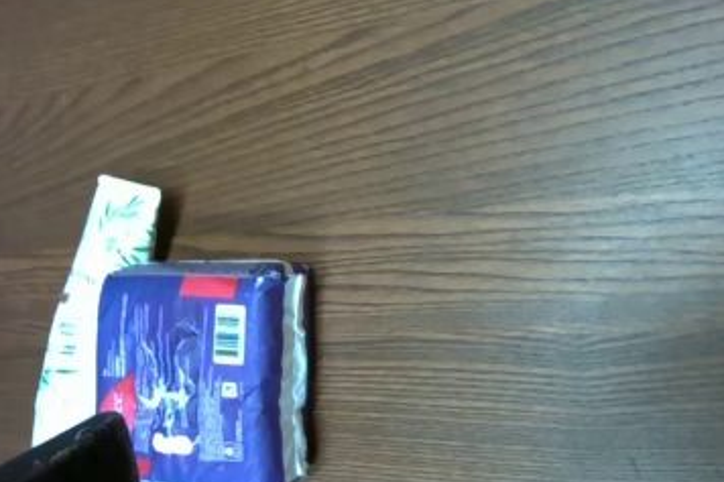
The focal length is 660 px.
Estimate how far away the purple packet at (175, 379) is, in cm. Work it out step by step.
Actual size: about 13.0 cm
Edge pixels: (97, 379), (305, 381)
Size in the image = sqrt((305 - 97)^2 + (381 - 379)^2) = 208 px
Distance from the camera = focal length * actual size / size in the image = 660 * 13.0 / 208 = 41.2 cm
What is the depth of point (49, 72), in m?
0.511
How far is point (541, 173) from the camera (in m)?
0.370
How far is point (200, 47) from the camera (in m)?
0.460
